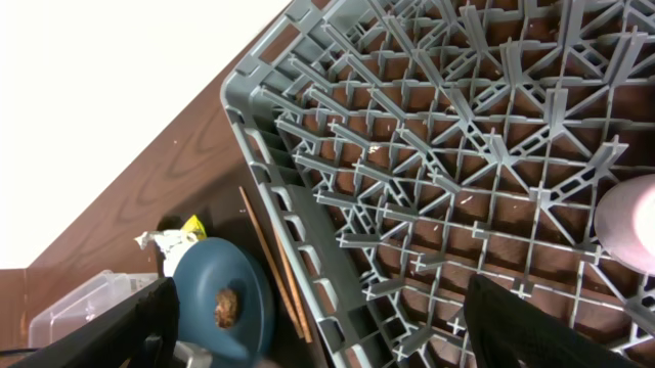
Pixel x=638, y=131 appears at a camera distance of 27 cm.
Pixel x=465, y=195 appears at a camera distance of 34 cm.
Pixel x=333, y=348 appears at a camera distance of 30 cm.
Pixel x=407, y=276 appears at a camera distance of 36 cm.
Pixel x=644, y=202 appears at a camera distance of 19 cm.
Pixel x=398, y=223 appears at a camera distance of 37 cm.
